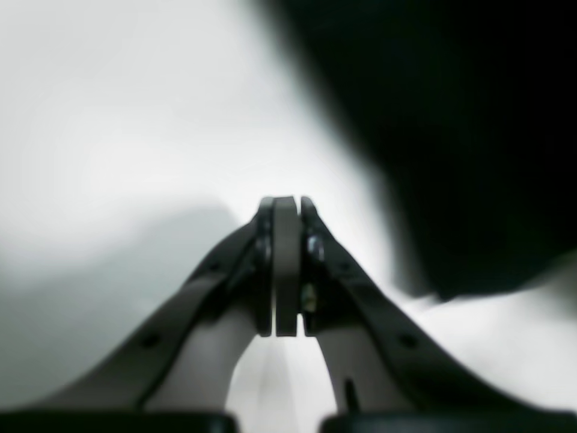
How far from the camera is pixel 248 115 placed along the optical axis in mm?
153

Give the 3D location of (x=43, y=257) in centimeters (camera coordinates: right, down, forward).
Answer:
(-10.4, 1.8, 13.6)

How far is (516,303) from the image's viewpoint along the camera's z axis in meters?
0.157

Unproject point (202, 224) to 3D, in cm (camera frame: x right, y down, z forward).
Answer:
(-3.8, 0.4, 14.3)

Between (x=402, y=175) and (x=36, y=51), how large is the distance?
0.182m

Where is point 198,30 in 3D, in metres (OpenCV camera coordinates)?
(-0.043, -0.089, 0.156)

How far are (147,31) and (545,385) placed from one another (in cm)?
25.1

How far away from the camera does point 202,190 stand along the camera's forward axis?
0.146 m

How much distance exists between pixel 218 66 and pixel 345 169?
78 mm

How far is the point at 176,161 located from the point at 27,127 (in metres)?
0.067

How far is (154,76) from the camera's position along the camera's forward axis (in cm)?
15.0

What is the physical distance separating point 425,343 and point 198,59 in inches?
5.93

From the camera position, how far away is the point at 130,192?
0.142 metres

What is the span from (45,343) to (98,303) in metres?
0.027

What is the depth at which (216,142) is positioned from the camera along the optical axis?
149mm

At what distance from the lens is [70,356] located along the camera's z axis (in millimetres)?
132

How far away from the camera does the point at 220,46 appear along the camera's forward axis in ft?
0.510

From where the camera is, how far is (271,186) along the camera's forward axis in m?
0.150
